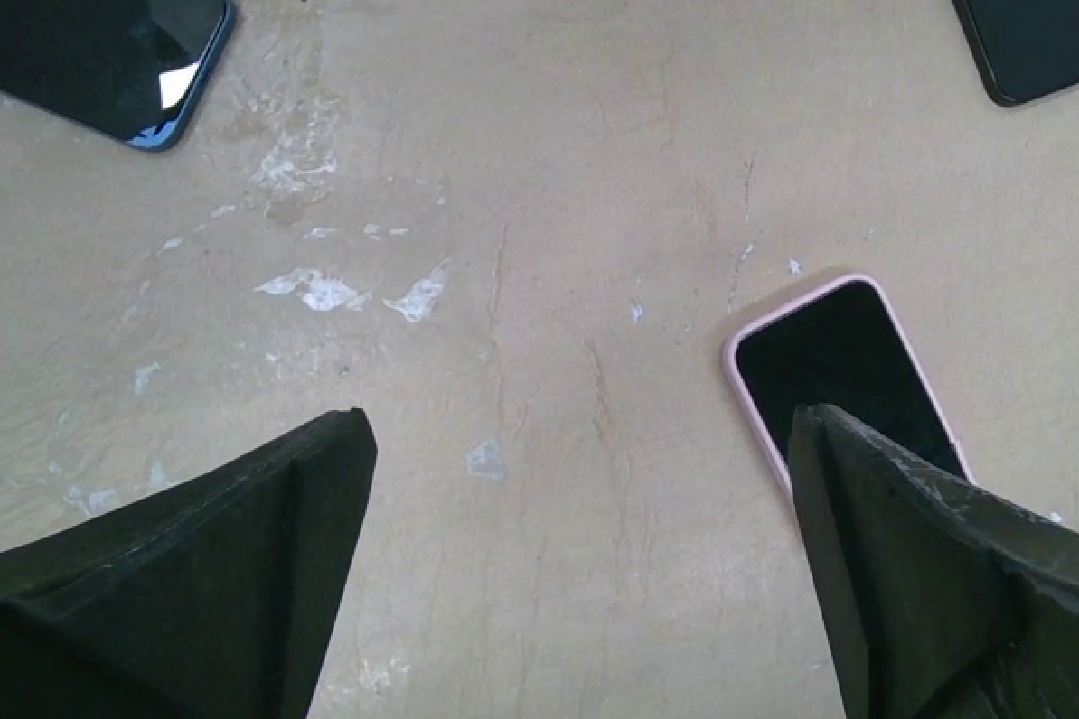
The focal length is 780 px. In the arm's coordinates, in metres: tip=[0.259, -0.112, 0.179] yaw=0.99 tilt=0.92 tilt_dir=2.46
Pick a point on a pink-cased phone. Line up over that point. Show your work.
Pink-cased phone: at (812, 295)
Where the gripper would land: (548, 389)
Error right in the image ≈ 0.108 m
Error up in the image ≈ 0.040 m
Image right, in the arm's axes = (cos(yaw), sin(yaw)) = (cos(0.99), sin(0.99)) = (0.549, 0.836)
Image up, in the arm's axes = (-sin(yaw), cos(yaw)) = (-0.836, 0.549)
Move = error right * image right + error up * image up = 0.108 * (0.549, 0.836) + 0.040 * (-0.836, 0.549) = (0.026, 0.112) m
New position = tip + move = (0.259, -0.112) + (0.026, 0.112) = (0.285, 0.000) m
Distance to move = sqrt(0.026^2 + 0.112^2) = 0.115 m
Lined up before the move (within 0.02 m)? 0.115 >= 0.02, so no
